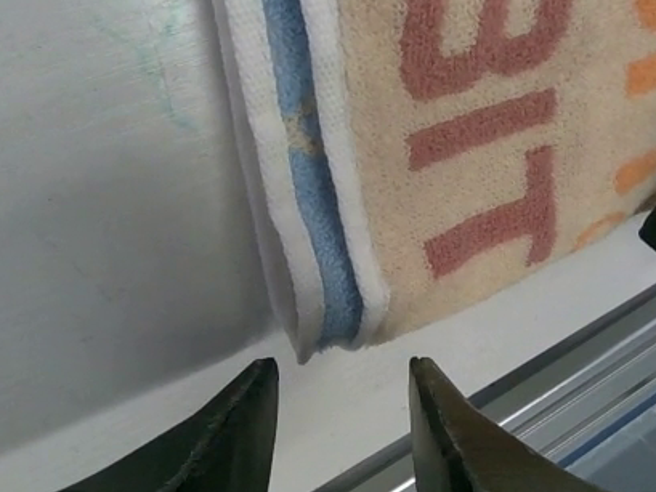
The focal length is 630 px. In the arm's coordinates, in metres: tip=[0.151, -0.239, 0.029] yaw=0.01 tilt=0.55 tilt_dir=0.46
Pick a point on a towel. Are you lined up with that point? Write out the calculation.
Towel: at (491, 60)
Where the gripper would land: (336, 352)
Offset right in the picture ≈ 0.037 m
Offset up in the picture ≈ 0.067 m
Picture right, in the arm's axes = (cos(yaw), sin(yaw)) = (cos(0.01), sin(0.01)) = (1.000, 0.010)
Picture up, in the arm's axes = (-sin(yaw), cos(yaw)) = (-0.010, 1.000)
Move = offset right · picture right + offset up · picture up = 0.037 · (1.000, 0.010) + 0.067 · (-0.010, 1.000) = (0.036, 0.067) m
New position = tip + move = (0.151, -0.239) + (0.036, 0.067) = (0.187, -0.172) m
Distance to move = √(0.036² + 0.067²) = 0.076 m
Lined up (within 0.02 m)? 0.076 ≥ 0.02, so no
